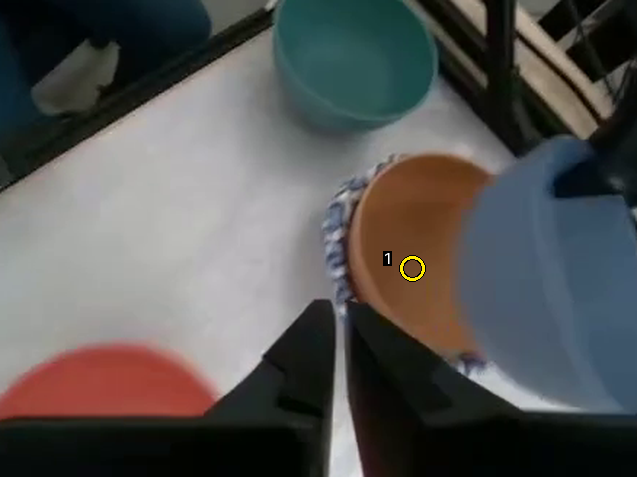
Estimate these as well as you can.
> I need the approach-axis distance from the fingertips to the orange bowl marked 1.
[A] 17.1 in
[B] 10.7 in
B
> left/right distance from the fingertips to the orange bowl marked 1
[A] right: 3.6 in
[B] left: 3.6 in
A
